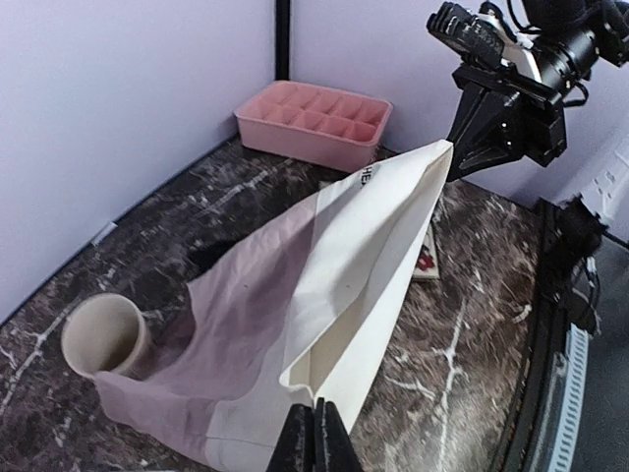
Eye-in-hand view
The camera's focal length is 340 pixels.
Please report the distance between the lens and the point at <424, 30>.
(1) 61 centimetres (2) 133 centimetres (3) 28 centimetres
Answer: 1
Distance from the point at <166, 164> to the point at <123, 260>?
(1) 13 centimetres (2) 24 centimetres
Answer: 2
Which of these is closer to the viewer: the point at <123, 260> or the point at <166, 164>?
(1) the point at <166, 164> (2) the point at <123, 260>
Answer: 2
